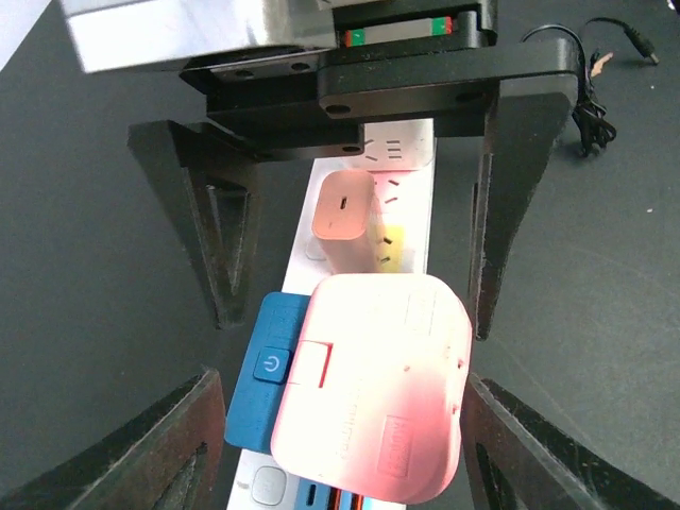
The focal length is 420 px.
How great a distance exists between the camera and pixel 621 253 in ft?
0.779

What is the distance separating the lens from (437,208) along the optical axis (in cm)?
27.8

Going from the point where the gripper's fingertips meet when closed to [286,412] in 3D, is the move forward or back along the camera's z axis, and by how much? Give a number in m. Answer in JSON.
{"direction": "forward", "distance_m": 0.028}

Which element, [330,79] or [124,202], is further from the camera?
[124,202]

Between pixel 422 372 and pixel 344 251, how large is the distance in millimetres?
96

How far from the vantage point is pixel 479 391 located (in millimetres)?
91

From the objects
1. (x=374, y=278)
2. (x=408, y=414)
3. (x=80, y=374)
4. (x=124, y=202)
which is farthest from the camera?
(x=124, y=202)

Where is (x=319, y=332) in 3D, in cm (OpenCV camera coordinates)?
(-0.7, 2.3, 13.3)

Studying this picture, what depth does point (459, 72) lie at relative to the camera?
0.359ft

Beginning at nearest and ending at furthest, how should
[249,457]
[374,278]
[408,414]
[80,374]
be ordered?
1. [408,414]
2. [374,278]
3. [249,457]
4. [80,374]

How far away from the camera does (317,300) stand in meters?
0.140

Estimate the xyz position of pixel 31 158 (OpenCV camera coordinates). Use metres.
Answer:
(-0.303, -0.097, 0.404)

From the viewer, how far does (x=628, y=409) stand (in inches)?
7.86

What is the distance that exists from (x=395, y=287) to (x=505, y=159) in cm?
4.9

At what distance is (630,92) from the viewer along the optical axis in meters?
0.292

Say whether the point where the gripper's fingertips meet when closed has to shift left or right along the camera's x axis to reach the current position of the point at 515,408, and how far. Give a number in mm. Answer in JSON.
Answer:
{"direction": "right", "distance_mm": 32}

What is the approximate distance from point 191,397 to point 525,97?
105 millimetres

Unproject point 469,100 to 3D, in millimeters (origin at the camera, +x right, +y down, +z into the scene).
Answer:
(37, -46, 122)

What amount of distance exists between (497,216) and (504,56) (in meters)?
0.042

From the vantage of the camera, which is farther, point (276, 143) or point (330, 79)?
point (276, 143)

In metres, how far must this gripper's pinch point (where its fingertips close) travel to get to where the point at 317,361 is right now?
0.034

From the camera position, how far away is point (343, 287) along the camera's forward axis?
139mm

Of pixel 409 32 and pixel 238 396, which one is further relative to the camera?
pixel 238 396

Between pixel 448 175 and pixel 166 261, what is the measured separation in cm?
21.1

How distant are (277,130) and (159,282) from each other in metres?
0.178

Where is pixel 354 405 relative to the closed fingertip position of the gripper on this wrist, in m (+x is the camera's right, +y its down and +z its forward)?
(0.003, 0.008, 0.022)

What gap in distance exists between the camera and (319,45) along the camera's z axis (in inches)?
3.91
